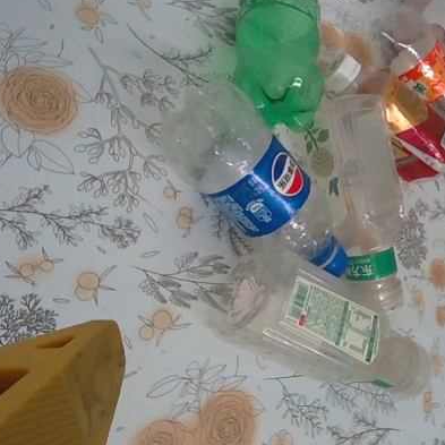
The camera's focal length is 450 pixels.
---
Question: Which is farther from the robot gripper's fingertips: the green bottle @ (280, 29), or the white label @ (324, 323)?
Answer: the green bottle

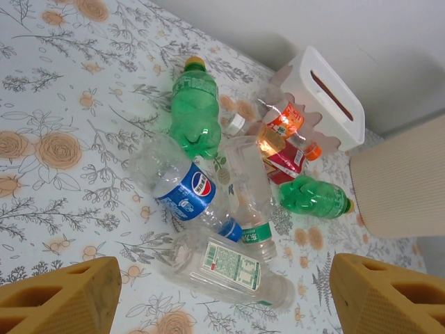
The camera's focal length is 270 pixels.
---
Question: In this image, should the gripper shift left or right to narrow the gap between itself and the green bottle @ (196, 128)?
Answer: left

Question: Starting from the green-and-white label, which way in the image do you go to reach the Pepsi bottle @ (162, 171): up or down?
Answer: up

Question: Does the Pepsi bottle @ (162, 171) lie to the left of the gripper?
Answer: yes

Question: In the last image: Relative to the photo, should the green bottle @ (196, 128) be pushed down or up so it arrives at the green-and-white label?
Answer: down

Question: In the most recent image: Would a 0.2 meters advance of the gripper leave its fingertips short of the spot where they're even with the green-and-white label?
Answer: no

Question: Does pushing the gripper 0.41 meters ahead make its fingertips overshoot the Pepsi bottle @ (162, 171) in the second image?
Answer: yes

